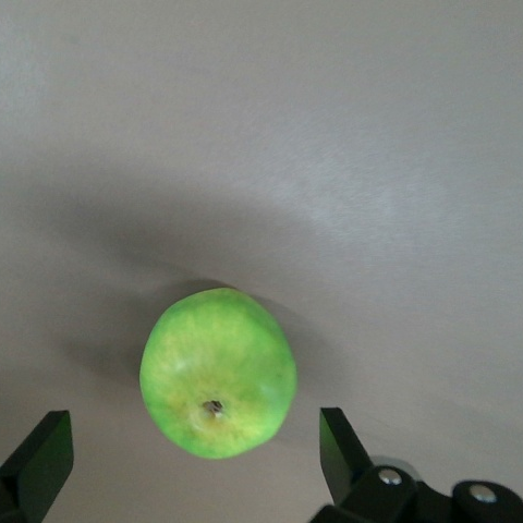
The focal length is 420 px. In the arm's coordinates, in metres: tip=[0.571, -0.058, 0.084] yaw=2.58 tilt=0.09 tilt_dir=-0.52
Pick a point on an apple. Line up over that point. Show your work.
Apple: at (218, 373)
Going straight down, the gripper lands at: (202, 395)
Offset right in the image ≈ 0.007 m
Offset up in the image ≈ 0.011 m
Image right, in the arm's axes = (cos(yaw), sin(yaw)) = (cos(2.58), sin(2.58)) = (-0.846, 0.533)
Image up, in the arm's axes = (-sin(yaw), cos(yaw)) = (-0.533, -0.846)
Move = offset right × image right + offset up × image up = 0.007 × (-0.846, 0.533) + 0.011 × (-0.533, -0.846) = (-0.012, -0.006) m
Target = tip + move = (0.571, -0.058) + (-0.012, -0.006) = (0.559, -0.064) m
Length of the move = √((-0.012)² + (-0.006)²) = 0.013 m
Lined up before the move (within 0.02 m)? 0.013 < 0.02, so yes
